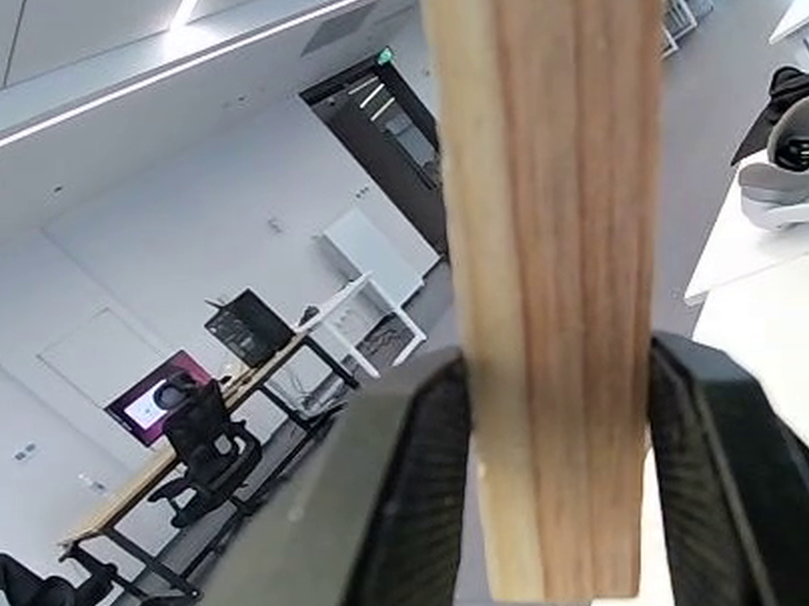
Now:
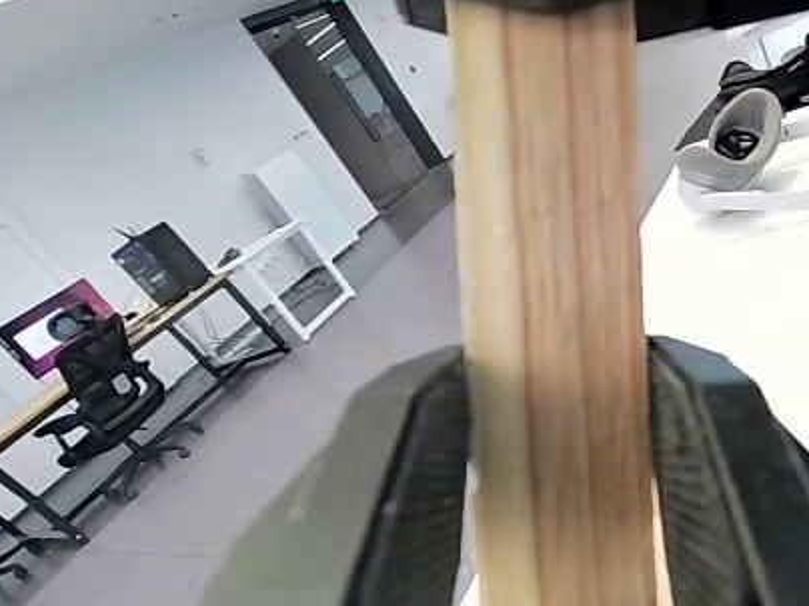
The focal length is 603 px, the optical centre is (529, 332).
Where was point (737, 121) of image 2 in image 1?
[796, 131]
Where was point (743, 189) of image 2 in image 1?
out of view
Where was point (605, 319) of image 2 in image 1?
moved
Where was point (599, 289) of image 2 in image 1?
moved
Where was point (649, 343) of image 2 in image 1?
on the gripper
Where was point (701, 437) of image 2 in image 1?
on the gripper
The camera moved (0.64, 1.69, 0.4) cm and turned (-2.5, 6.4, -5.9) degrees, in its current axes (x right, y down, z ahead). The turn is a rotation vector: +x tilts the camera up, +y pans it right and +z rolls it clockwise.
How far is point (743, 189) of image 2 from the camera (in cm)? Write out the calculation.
In image 1: out of view, so can't triangulate
Depth by eye ≈ 71.2 cm
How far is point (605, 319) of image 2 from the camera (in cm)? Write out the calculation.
In image 1: it moved, so can't triangulate
Depth by eye ≈ 9.1 cm
